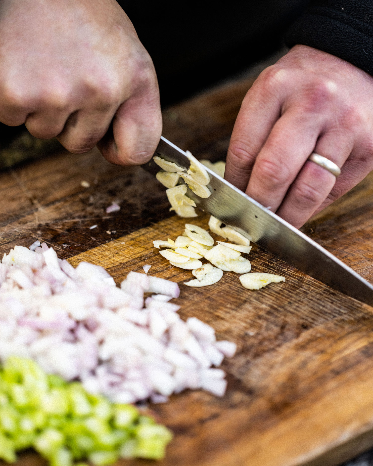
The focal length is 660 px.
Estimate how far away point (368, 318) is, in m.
0.36
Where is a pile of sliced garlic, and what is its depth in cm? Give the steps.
Pixel: (215, 256)
Edges: (154, 241), (284, 278)
Span in pixels = √((284 - 154)² + (278 - 241)²) = 135 px
Physical span ≈ 8.0 cm
Depth = focal length · physical span / span in pixels = 660 · 8.0 / 135 = 39.1 cm
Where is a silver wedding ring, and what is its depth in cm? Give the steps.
Pixel: (325, 164)
Edges: (310, 154), (340, 173)
Span in pixels = √((340 - 310)² + (173 - 154)²) = 36 px
Physical span ≈ 1.9 cm
Depth = focal length · physical span / span in pixels = 660 · 1.9 / 36 = 34.8 cm
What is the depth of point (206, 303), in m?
0.37
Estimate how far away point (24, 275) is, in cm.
35.8
